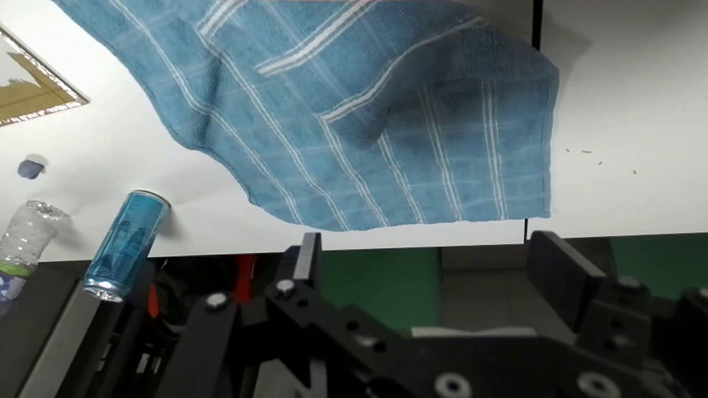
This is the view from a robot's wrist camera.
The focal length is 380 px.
Query: which is deeper the blue towel @ (x=309, y=132) or the spot at (x=194, y=53)
Reply in plain English.
Result: The blue towel @ (x=309, y=132), by depth.
Query: which one closer to camera, the white table @ (x=635, y=110) or the spot at (x=51, y=83)? Reply in plain English.
Result: The white table @ (x=635, y=110) is closer.
Query: What's the range from the camera to the spot at (x=391, y=306)? A rough figure will do. Reply in plain English.
Result: Close to 1008 millimeters.
Query: hey which is further back, the spot at (x=546, y=258) or the spot at (x=472, y=62)
Reply in plain English.
Result: That would be the spot at (x=472, y=62).
